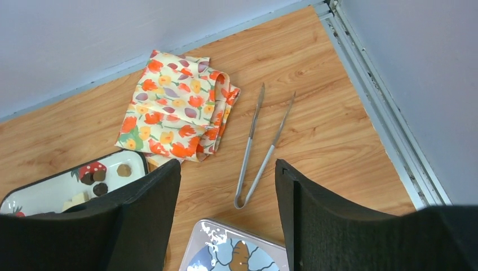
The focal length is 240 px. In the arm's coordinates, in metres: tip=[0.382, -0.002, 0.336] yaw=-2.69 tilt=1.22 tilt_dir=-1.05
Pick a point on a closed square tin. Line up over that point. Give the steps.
Closed square tin: at (225, 248)
Spot straight below the gripper: (266, 203)
Offset right in the image ≈ -0.060 m
Offset up in the image ≈ -0.070 m
Image right, in the arm's axes = (cos(yaw), sin(yaw)) = (cos(-2.69), sin(-2.69)) = (-0.900, -0.436)
Image up, in the arm's axes = (-sin(yaw), cos(yaw)) = (0.436, -0.900)
Move = offset right × image right + offset up × image up = -0.060 × (-0.900, -0.436) + (-0.070) × (0.436, -0.900) = (0.023, 0.089) m
Target = tip + move = (0.382, -0.002) + (0.023, 0.089) = (0.405, 0.087) m
Length of the move = √(0.023² + 0.089²) = 0.092 m
Lined up already (within 0.02 m)? 0.092 ≥ 0.02, so no
